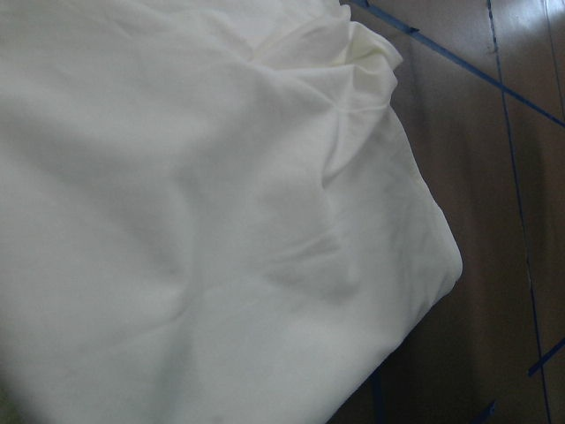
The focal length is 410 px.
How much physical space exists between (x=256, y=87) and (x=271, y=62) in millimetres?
31

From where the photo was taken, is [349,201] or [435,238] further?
[435,238]

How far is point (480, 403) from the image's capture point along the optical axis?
0.414 metres

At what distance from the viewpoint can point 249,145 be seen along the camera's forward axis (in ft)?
0.770

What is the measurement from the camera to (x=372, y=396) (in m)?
0.294

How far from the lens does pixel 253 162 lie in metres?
0.237

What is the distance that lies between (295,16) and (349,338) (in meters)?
0.221

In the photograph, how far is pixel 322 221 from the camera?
0.902ft

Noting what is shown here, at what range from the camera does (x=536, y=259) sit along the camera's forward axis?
60.4 cm

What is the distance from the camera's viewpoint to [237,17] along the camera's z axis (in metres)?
0.246

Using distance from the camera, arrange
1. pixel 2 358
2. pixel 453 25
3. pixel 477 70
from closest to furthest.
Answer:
pixel 2 358 < pixel 453 25 < pixel 477 70

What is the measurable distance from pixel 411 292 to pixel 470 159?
0.737 feet

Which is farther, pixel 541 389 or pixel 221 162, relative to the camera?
pixel 541 389

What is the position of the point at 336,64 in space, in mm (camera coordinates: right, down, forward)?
(41, -113, 310)

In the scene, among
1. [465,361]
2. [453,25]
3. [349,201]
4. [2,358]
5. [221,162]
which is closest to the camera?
[2,358]

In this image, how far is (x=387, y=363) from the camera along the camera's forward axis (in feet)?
1.027

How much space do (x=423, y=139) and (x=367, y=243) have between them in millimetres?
154

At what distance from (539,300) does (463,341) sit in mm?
269

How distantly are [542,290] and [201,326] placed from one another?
59.2 cm

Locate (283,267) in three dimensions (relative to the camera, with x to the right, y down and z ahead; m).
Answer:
(0.000, 0.032, 0.245)

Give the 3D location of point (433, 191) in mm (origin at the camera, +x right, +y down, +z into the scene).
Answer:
(147, -23, 402)

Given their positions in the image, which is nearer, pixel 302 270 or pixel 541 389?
pixel 302 270

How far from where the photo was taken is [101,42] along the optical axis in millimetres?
186
